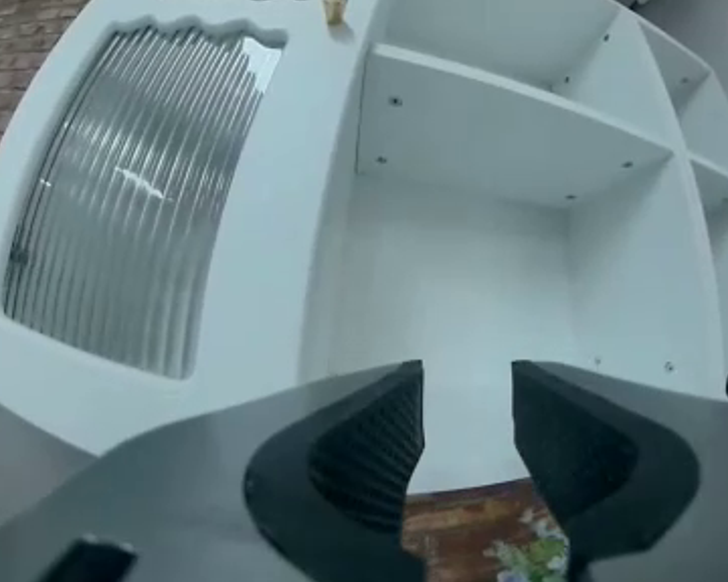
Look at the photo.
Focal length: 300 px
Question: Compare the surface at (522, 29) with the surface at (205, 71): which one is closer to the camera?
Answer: Between the surface at (522, 29) and the surface at (205, 71), the lens is nearest to the surface at (522, 29).

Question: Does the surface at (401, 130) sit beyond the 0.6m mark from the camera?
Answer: No

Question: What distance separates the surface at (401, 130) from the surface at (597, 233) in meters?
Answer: The direct distance between the surface at (401, 130) and the surface at (597, 233) works out to 0.366m.

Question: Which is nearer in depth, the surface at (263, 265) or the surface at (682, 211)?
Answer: When the surface at (263, 265) and the surface at (682, 211) are compared by distance to the camera, the closer is the surface at (263, 265).

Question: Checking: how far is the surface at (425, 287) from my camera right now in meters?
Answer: As far as I can tell, the surface at (425, 287) is 0.458m from the camera.

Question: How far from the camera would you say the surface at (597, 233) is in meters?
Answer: The surface at (597, 233) is at a depth of 0.399m.

